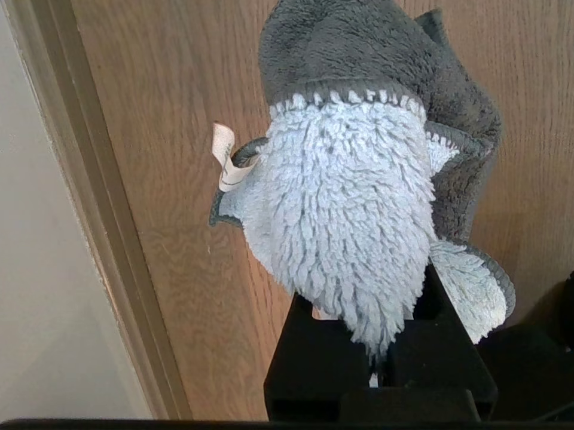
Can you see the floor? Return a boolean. True
